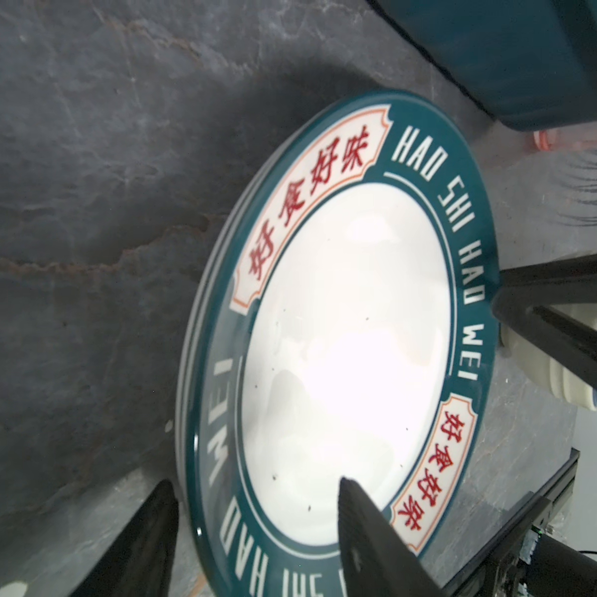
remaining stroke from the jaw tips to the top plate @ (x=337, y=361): 5.4 cm
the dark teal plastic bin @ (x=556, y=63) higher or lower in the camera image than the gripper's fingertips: higher
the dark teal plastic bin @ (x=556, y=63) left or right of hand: right
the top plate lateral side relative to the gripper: right
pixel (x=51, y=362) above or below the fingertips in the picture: above
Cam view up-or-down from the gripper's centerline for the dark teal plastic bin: up
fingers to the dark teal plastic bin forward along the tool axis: 11.0 cm
